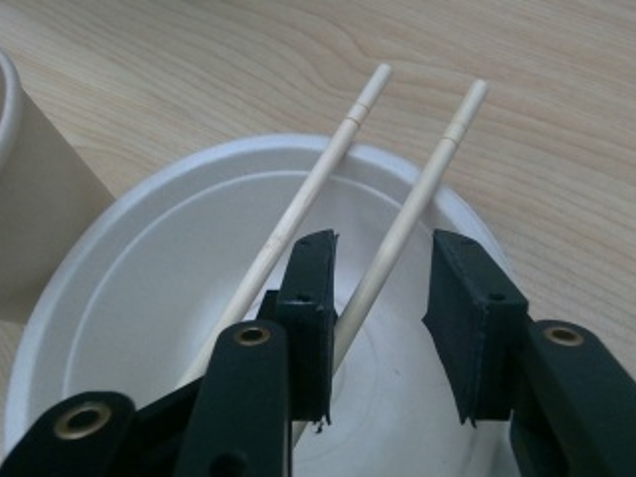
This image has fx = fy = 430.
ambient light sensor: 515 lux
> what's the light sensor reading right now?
the light sensor reads 515 lux.
> What is the distance between the white bowl seen at (154, 289) and the spot at pixel (497, 152), measured point to point?
14.6 cm
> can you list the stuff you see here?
bowl, two chopsticks, part of a cup, wood-grain table, black gripper
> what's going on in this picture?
a black robot gripper is reaching over a white bowl with two wooden chopsticks resting in it, on a wood-grain surface.
